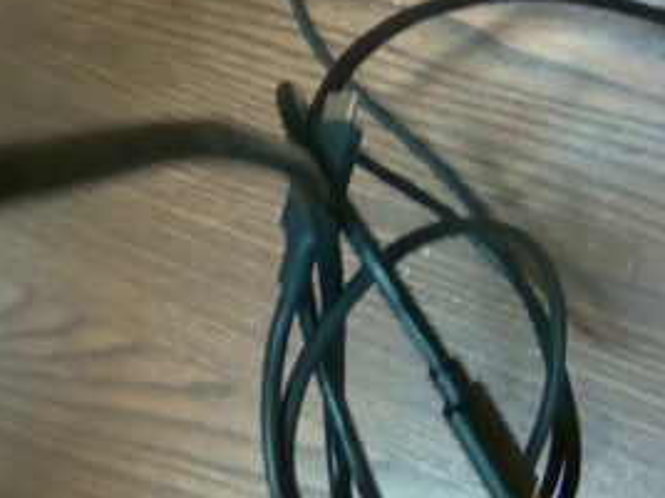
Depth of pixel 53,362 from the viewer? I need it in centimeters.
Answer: Looks like 36.5 cm.
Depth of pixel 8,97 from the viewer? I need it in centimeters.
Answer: Looks like 35.6 cm.
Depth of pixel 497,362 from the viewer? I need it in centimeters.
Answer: Looks like 28.8 cm.
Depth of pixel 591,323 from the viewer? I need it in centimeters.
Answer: Looks like 27.6 cm.
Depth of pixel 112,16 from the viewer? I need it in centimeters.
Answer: Looks like 33.0 cm.
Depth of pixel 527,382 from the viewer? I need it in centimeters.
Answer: Looks like 28.6 cm.
